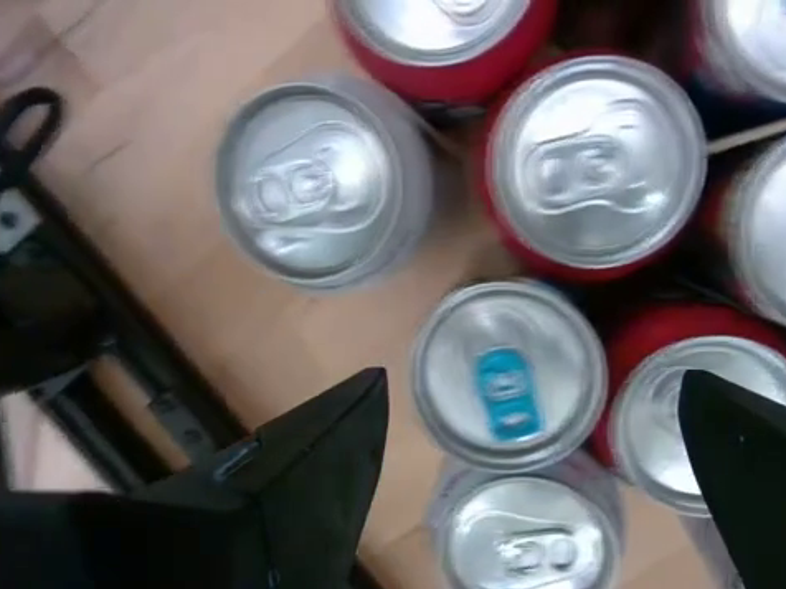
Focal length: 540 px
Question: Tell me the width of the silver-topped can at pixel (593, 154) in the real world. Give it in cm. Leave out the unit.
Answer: 5.8

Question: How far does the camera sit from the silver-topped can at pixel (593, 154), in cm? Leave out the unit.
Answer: 14.1

